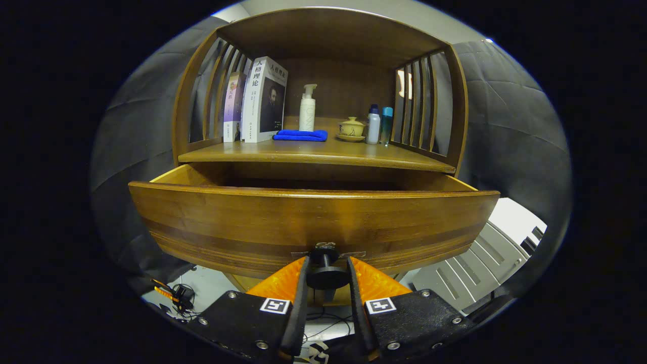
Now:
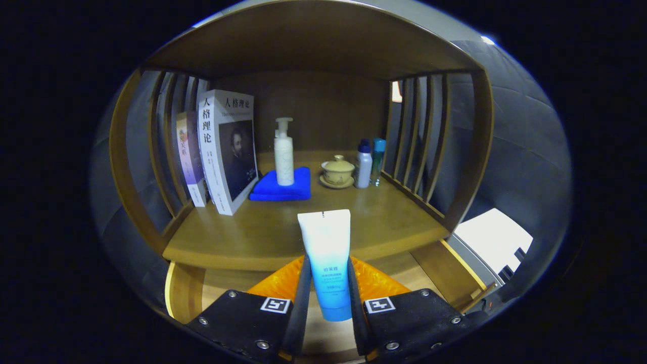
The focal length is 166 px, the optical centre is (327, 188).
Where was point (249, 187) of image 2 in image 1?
[275, 132]
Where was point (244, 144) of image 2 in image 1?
[277, 99]
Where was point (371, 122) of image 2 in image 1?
[382, 99]
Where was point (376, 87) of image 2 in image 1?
[384, 74]
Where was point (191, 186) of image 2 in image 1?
[227, 123]
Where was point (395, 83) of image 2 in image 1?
[399, 71]
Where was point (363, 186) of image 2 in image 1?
[372, 141]
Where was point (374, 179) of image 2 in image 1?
[384, 141]
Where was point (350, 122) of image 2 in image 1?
[363, 98]
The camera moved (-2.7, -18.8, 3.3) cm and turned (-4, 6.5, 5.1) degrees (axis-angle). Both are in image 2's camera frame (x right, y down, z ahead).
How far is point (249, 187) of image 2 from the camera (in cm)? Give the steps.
In image 1: (275, 132)
Lens distortion: too large to triangulate
Depth ≈ 36.9 cm
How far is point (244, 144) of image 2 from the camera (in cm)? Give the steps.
In image 1: (277, 99)
Lens distortion: too large to triangulate
Depth ≈ 32.2 cm
